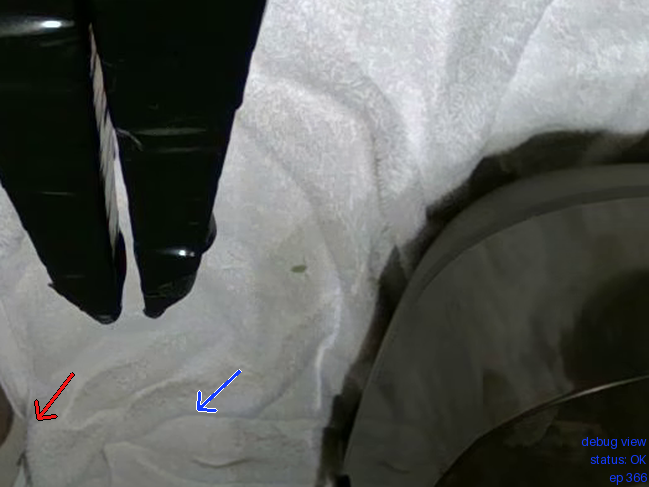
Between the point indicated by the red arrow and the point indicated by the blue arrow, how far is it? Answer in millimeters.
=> about 110 mm
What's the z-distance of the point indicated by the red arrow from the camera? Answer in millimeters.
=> about 510 mm
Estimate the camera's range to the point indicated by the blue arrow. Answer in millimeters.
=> about 515 mm
